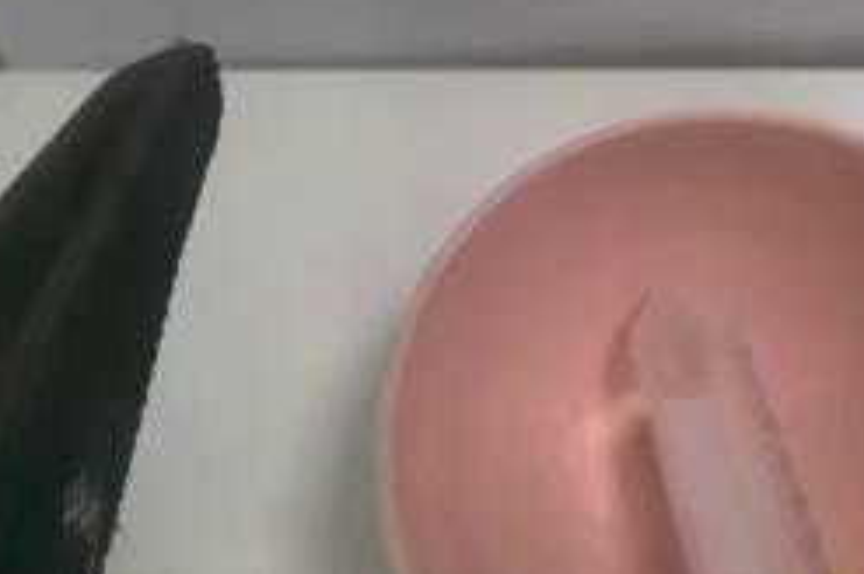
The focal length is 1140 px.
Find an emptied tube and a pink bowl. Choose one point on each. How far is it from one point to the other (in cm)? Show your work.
Emptied tube: pixel (722, 502), depth ≈ 27.5 cm
Pink bowl: pixel (456, 418), depth ≈ 25.0 cm
Gap across the image ≈ 6.8 cm
Depth gap = 27.5 − 25.0 = 2.5 cm
Distance = √(gap across the image² + depth gap²) = √(6.8² + 2.5²) = 7.2 cm
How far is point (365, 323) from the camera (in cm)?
31.8
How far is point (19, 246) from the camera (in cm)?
9.0
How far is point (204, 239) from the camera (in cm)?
33.3
